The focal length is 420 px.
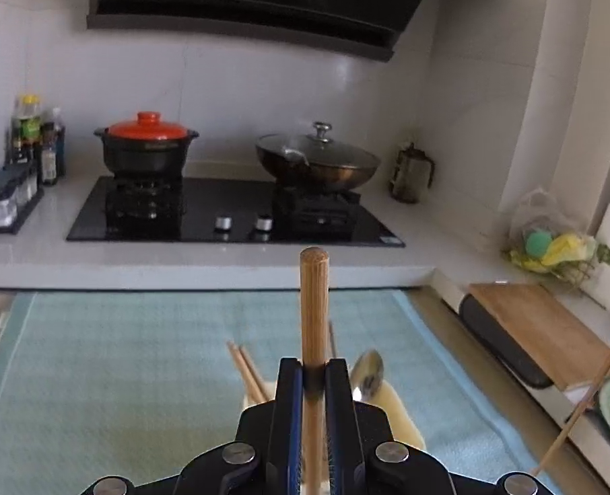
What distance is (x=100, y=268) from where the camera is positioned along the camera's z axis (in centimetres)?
66.9

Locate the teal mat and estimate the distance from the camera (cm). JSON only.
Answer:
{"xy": [123, 359], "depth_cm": 55.5}

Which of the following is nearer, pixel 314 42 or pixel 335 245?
pixel 335 245

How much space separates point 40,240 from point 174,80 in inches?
24.23

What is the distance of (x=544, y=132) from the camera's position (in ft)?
3.036

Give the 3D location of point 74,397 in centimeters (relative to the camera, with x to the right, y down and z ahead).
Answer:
(-30.8, 19.7, 46.7)

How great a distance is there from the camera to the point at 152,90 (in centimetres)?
107.6

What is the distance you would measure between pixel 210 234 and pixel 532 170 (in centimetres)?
82.2

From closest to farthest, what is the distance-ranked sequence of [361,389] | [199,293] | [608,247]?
[361,389]
[199,293]
[608,247]

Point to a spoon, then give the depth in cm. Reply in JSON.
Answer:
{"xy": [368, 374], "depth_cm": 41.5}

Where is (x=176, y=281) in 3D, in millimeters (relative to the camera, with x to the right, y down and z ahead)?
(-232, 60, 723)

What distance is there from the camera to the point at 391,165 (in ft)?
4.568

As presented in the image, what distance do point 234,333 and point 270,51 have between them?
85.4 cm

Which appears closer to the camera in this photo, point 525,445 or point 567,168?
point 525,445

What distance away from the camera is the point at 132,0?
2.837 feet

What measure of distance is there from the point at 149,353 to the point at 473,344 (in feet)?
1.908

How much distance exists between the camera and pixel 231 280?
0.756 metres

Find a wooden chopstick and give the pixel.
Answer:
[313, 319]

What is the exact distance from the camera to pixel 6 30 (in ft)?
2.329

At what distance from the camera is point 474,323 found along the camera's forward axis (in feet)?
2.448
